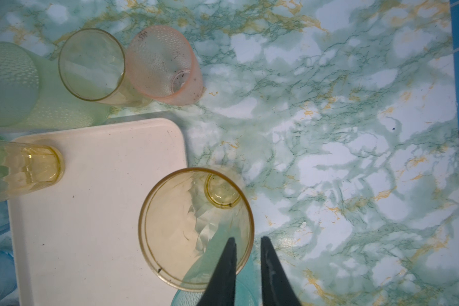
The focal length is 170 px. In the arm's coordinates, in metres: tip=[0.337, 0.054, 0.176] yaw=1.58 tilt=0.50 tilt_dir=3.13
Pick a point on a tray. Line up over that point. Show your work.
Tray: pixel (79, 263)
Going straight down, the gripper lands at: (242, 189)
Gap right in the picture ≈ -0.247 m
Gap up in the picture ≈ -0.107 m
Picture right, in the arm's axes = (cos(yaw), sin(yaw)) = (cos(1.58), sin(1.58)) = (-0.009, 1.000)
Picture up, in the arm's axes = (-sin(yaw), cos(yaw)) = (-1.000, -0.009)
Move = gap right · picture right + gap up · picture up = -0.247 · (-0.009, 1.000) + (-0.107) · (-1.000, -0.009) = (0.109, -0.246) m
Target = tip + move = (0.337, 0.054) + (0.109, -0.246) = (0.446, -0.192) m
Distance to move = √(0.109² + (-0.246)²) = 0.269 m
Lined up before the move (within 0.02 m)? 0.269 ≥ 0.02, so no
